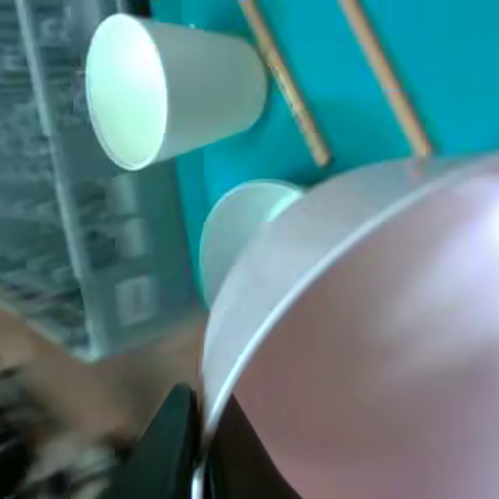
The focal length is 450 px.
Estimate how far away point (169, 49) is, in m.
0.21
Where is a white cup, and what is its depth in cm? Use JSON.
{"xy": [173, 75], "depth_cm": 21.4}
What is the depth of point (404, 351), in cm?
14.1
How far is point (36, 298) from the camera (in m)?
0.48
